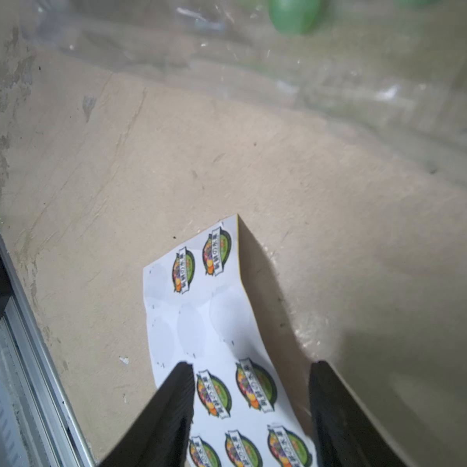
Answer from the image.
If the hand keeps moving straight where it points, how far until the fingertips are level with the sticker sheet seen at (246, 432)? Tell me briefly. Close to 0.7 cm.
In the wrist camera's image, what's the vertical gap between the sticker sheet seen at (246, 432) and the gripper's pointing direction? Tell me briefly. It's 4.3 cm down.
What side-to-side motion aligns the claw with the sticker sheet seen at (246, 432)? Tell me briefly. About 0.3 cm left, I think.
